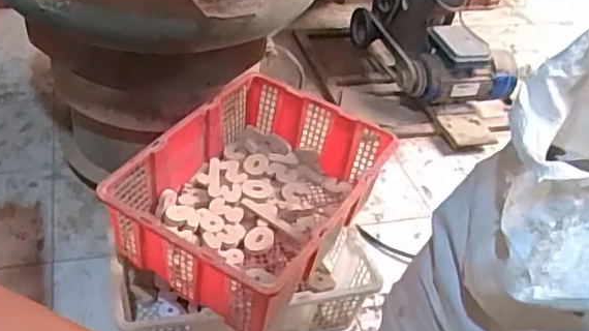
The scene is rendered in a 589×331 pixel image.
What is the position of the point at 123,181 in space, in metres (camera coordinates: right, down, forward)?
(-0.300, 0.029, 1.026)

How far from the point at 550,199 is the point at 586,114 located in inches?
10.88

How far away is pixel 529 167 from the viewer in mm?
642

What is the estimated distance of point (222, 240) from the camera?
1.10m

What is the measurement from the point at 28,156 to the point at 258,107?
2.156 ft

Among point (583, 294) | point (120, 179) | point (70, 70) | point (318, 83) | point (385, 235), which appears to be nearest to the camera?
point (583, 294)

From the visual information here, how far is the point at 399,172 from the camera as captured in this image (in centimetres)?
160.3

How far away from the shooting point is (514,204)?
68.0cm

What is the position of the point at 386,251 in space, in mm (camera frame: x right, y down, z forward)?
(212, 200, 1442)

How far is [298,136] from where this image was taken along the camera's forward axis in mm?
1262

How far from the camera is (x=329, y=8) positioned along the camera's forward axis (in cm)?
216.1

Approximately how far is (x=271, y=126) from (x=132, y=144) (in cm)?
31.2

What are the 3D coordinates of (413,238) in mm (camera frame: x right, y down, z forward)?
(276, 170, 1459)

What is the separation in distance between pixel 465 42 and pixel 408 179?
0.40 metres

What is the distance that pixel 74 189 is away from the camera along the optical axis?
139.0 centimetres

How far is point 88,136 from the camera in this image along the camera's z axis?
1339 mm

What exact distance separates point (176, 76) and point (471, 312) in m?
0.69

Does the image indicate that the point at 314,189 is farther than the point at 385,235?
No

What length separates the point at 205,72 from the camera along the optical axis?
1.17 m

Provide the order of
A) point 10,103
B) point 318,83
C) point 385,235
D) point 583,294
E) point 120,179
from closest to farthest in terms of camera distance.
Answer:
point 583,294 → point 120,179 → point 385,235 → point 10,103 → point 318,83

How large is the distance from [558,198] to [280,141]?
70.0cm

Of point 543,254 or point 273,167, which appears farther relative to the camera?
point 273,167
